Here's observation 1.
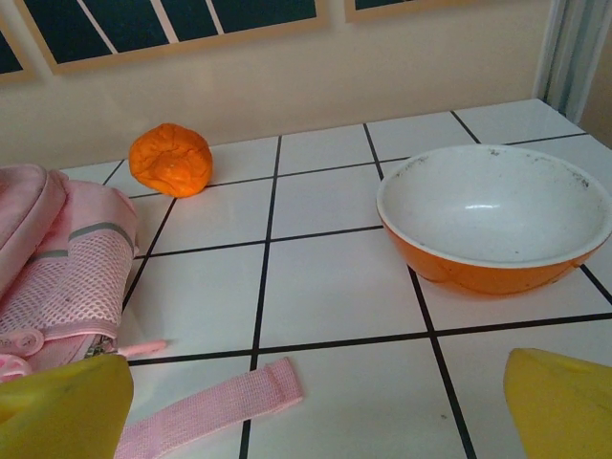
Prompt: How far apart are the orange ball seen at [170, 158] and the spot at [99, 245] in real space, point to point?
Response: 120 millimetres

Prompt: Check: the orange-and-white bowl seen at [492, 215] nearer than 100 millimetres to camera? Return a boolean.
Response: false

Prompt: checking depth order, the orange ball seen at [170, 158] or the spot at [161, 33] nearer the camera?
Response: the orange ball seen at [170, 158]

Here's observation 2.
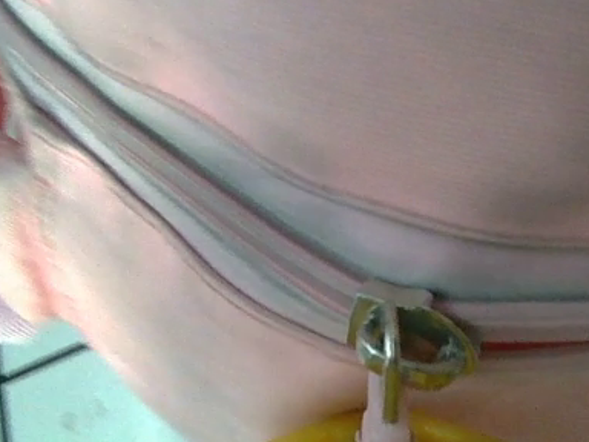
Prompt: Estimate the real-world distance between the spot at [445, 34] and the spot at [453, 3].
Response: 4 millimetres

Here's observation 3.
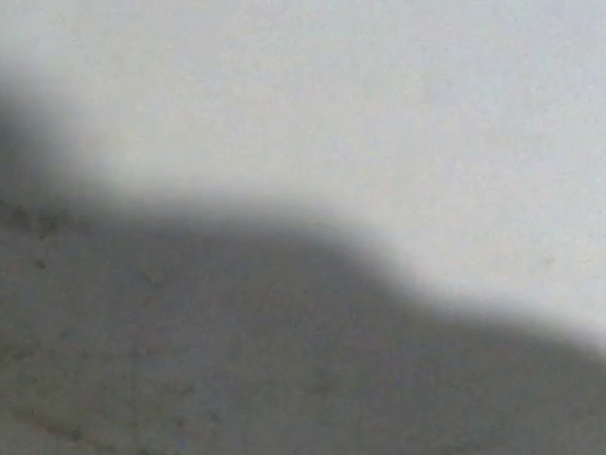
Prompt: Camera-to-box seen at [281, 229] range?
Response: 54 millimetres

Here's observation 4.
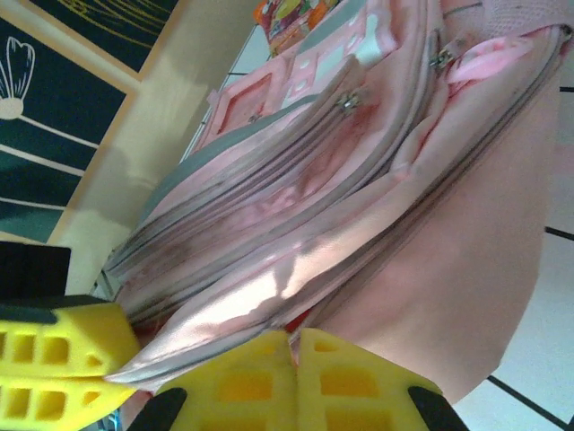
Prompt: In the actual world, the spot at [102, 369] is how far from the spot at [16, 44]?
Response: 601 millimetres

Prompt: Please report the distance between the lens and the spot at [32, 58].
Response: 540 millimetres

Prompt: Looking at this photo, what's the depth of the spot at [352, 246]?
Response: 128 millimetres

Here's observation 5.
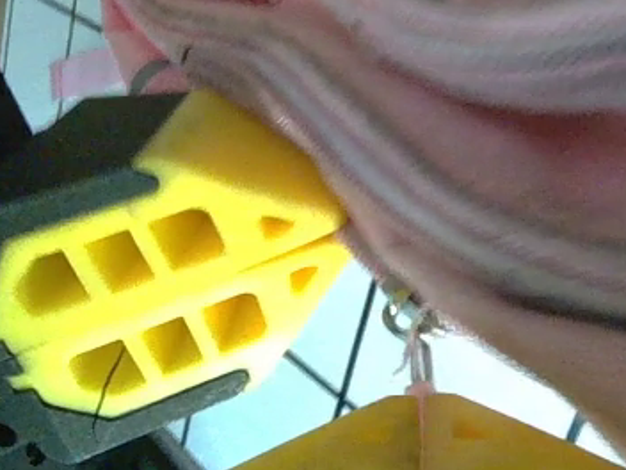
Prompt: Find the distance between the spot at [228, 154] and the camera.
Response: 126 millimetres

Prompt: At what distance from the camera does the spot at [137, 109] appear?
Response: 140 millimetres

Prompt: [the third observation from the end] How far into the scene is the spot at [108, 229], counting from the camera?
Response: 53 millimetres

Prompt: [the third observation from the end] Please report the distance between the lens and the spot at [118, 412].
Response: 58 millimetres

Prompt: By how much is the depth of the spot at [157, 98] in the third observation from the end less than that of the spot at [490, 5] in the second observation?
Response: 22 millimetres

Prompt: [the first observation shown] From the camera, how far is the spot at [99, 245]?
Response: 249 millimetres

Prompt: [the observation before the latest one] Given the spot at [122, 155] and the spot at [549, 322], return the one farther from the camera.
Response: the spot at [122, 155]

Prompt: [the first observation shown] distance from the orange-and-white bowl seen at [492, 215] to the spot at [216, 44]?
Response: 355 millimetres

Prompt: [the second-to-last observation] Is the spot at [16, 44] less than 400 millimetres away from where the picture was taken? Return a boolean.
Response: false

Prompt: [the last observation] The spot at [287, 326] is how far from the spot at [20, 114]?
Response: 84 millimetres

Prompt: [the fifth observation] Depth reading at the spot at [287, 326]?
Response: 138 millimetres

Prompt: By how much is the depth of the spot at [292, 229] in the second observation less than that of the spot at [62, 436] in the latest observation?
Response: 54 millimetres

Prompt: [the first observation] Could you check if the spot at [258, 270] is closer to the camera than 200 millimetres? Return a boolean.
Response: false

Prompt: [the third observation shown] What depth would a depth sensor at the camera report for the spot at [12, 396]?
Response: 57 millimetres

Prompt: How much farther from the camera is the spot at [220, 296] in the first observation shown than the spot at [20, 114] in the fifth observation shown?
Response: 85 millimetres

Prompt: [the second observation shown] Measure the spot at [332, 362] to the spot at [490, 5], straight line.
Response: 51 millimetres

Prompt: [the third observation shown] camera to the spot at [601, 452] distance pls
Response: 60 millimetres

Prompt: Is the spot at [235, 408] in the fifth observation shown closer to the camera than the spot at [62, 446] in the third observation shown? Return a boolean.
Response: false

